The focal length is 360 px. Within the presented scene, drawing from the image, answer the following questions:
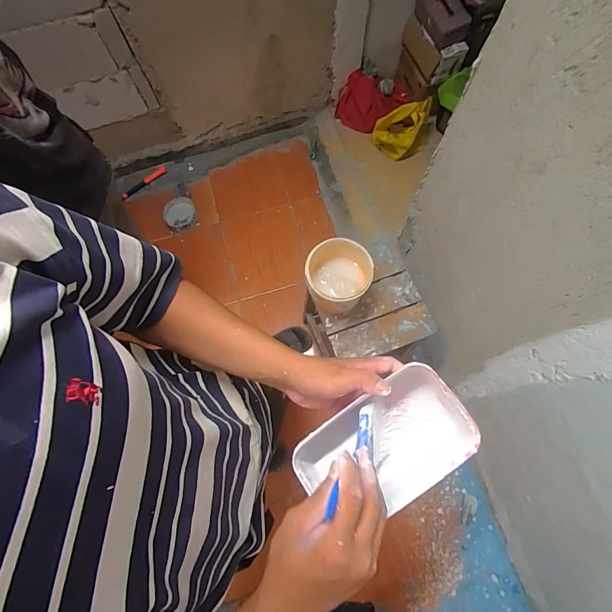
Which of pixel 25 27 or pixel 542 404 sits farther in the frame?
pixel 25 27

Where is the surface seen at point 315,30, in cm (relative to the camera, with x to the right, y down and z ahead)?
(3.9, -109.7, 143.6)

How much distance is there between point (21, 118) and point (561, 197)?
0.951 m

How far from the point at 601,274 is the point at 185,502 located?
0.692m

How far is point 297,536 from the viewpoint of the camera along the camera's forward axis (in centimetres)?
29.7

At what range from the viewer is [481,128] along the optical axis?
77.0cm

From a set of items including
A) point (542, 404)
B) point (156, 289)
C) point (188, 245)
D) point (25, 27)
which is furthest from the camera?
point (188, 245)

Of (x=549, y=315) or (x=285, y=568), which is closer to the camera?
(x=285, y=568)

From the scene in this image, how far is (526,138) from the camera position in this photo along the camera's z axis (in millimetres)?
661

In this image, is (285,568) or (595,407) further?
(595,407)

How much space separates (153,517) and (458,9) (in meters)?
1.908

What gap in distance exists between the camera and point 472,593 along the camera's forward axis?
1.251 metres

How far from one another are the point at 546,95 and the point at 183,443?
748 millimetres

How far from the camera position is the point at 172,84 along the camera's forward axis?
1.410 metres

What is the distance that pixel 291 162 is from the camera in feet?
5.708

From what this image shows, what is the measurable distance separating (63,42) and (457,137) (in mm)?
1226

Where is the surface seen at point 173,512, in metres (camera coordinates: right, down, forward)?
(-0.116, 0.181, 0.316)

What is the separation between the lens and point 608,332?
24.11 inches

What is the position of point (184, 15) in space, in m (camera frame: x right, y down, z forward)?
(-0.404, -0.968, 1.200)

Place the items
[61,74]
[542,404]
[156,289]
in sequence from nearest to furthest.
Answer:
1. [156,289]
2. [542,404]
3. [61,74]

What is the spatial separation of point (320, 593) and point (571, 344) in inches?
26.74

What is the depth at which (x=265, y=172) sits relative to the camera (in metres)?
1.714

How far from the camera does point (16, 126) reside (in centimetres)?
62.2
